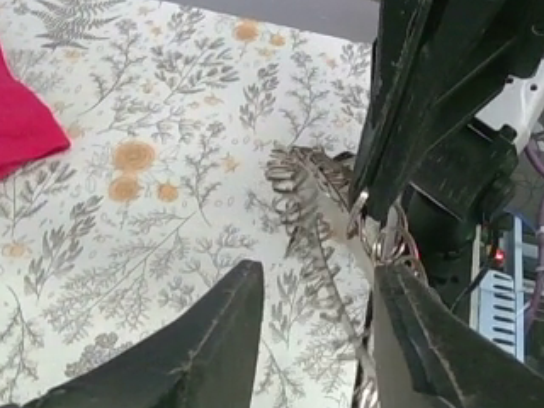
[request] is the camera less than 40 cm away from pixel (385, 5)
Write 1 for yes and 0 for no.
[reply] 1
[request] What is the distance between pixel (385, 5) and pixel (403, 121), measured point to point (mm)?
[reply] 34 mm.
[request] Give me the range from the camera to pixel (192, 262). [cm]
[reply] 57.1 cm.
